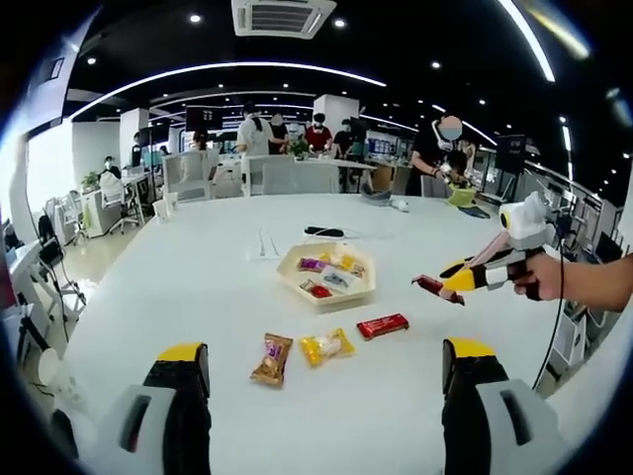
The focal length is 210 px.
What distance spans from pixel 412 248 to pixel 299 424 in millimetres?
566

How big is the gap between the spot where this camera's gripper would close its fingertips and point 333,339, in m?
0.18

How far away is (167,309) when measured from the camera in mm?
306

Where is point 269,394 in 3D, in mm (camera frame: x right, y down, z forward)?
(-67, 189, 211)

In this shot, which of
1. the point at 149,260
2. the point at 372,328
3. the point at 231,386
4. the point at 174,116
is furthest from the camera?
the point at 174,116

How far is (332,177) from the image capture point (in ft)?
3.94

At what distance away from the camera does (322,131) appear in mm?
3758

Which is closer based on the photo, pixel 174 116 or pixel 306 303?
pixel 306 303

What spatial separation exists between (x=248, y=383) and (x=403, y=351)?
234 mm

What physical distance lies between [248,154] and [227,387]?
244.0cm

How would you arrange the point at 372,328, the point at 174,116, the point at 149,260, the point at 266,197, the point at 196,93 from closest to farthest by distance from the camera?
the point at 372,328
the point at 149,260
the point at 266,197
the point at 196,93
the point at 174,116

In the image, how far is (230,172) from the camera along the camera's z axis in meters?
2.32

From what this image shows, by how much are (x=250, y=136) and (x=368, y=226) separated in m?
2.07

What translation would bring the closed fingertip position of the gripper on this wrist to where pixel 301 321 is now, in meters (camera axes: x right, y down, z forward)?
(-0.033, 0.077, 0.211)

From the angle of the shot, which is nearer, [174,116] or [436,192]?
[436,192]

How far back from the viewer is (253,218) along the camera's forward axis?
2.410 feet

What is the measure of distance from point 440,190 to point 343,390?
168.4 centimetres

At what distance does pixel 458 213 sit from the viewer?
111.9 cm

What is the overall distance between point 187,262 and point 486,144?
6789mm

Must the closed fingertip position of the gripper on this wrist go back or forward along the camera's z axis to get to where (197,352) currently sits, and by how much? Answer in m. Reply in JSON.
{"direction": "back", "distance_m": 0.044}

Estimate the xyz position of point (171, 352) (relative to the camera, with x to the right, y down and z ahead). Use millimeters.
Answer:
(-73, 52, 72)

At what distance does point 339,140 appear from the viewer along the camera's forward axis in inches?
154.32

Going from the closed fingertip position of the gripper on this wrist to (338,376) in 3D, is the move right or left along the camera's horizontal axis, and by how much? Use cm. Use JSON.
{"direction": "right", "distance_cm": 2.5}

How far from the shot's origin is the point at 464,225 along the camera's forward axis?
90.5cm

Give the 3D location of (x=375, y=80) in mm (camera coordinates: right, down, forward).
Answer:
(1127, -3483, 3302)

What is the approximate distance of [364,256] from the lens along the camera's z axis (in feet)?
1.60

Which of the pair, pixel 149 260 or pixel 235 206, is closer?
pixel 149 260
